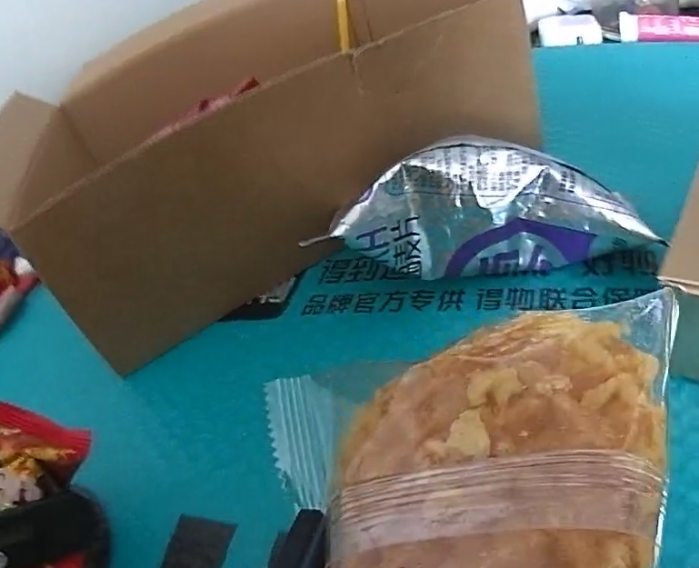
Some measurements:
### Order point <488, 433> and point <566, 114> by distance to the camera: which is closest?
point <488, 433>

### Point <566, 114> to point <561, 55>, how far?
10.0 centimetres

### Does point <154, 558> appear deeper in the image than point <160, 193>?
no

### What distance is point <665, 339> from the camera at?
9.6 centimetres

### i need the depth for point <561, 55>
35.5 centimetres

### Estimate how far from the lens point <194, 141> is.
19.6 centimetres

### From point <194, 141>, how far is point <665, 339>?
16.7 centimetres

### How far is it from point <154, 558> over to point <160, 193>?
12.8 centimetres

